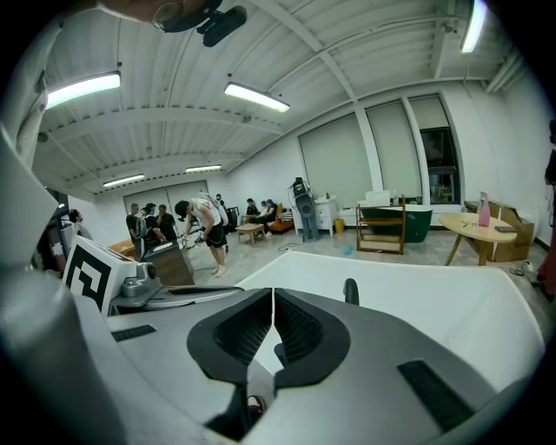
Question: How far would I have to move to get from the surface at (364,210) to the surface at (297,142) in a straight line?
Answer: 240 cm

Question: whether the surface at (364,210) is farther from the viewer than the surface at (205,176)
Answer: no

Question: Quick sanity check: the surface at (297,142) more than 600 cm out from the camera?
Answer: no

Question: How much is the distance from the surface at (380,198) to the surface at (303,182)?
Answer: 142 cm

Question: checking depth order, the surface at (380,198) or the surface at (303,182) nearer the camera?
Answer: the surface at (380,198)

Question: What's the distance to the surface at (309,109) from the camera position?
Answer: 232 cm

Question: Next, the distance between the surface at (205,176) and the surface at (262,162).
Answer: 240 cm

